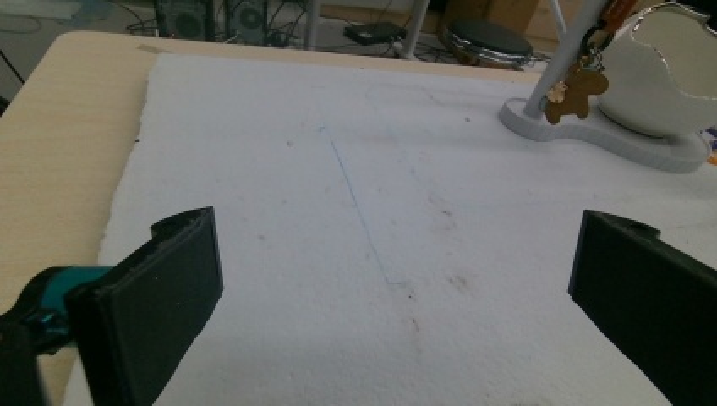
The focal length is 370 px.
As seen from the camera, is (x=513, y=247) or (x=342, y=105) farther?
(x=342, y=105)

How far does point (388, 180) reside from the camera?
0.260m

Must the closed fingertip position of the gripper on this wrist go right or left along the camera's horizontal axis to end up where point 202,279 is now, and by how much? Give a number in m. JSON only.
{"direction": "left", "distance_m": 0.042}

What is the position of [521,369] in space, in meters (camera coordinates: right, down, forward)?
(0.079, 0.080, 0.176)

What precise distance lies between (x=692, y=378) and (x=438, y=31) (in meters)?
2.775

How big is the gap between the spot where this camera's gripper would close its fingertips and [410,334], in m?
0.087

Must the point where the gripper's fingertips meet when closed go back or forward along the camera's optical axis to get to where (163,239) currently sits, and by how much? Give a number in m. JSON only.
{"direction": "back", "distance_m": 0.047}

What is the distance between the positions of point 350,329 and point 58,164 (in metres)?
0.217

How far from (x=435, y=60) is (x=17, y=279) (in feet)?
7.577

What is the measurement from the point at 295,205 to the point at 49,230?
134 millimetres

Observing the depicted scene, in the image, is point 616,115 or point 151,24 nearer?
point 616,115

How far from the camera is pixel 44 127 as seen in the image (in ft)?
0.845

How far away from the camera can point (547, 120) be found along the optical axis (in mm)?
343

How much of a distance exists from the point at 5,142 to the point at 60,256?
0.370 feet

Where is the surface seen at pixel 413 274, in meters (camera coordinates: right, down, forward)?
(0.030, 0.040, 0.204)

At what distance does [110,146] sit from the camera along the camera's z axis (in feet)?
0.843

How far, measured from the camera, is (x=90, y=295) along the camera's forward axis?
4.9cm

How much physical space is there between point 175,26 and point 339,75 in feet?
3.929

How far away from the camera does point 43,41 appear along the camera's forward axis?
1516mm

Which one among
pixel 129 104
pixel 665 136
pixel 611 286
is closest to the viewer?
pixel 611 286

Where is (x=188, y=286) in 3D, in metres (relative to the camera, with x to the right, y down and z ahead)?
(-0.033, 0.016, 0.071)

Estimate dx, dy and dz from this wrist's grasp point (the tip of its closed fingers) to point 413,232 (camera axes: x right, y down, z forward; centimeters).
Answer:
(2.4, 1.1, 11.4)

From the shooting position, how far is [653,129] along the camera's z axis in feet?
1.201

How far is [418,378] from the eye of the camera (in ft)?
0.536

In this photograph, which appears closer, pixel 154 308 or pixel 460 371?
pixel 154 308

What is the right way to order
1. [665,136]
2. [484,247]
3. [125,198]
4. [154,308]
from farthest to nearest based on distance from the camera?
[665,136] → [484,247] → [125,198] → [154,308]

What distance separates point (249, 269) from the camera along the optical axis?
185mm
